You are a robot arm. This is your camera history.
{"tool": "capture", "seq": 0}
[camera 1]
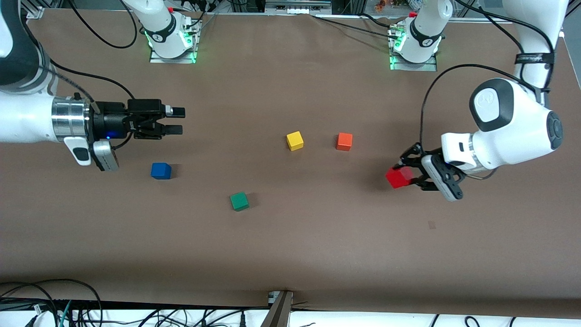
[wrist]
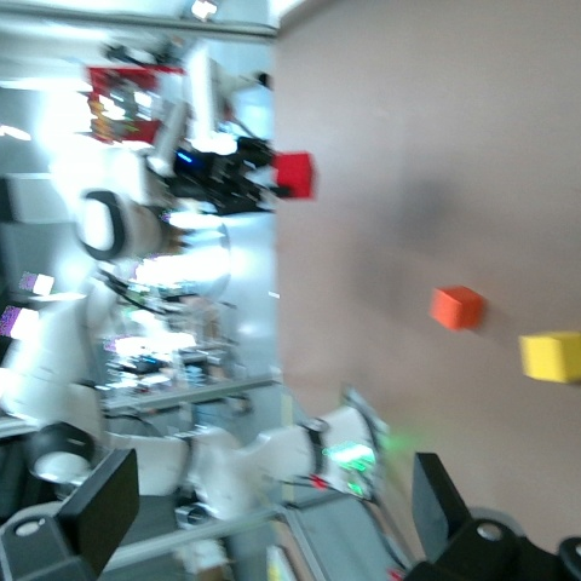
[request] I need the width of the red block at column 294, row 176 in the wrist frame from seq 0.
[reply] roughly 5.6 cm
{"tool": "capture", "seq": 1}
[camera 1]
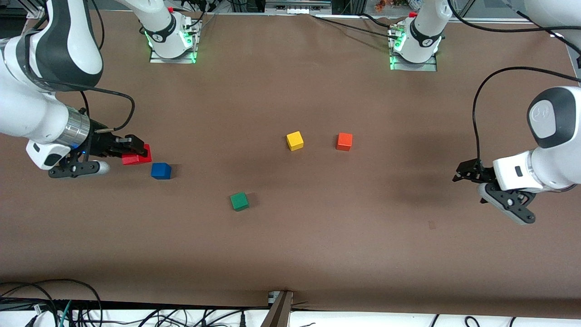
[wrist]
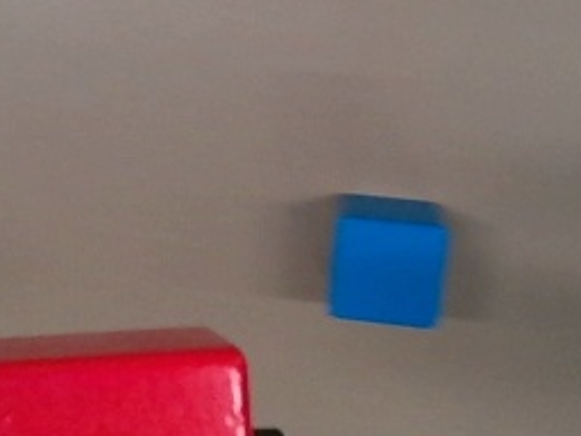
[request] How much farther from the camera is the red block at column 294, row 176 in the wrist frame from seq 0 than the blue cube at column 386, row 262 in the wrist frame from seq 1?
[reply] 23.5 cm
